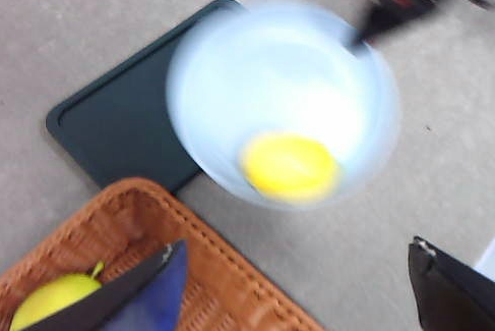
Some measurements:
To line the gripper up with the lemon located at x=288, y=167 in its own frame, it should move 0.008 m left and 0.047 m down.
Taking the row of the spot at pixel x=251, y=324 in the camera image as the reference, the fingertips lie above it.
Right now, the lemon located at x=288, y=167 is 0.194 m from the gripper tips.
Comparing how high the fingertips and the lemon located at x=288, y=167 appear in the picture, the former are lower.
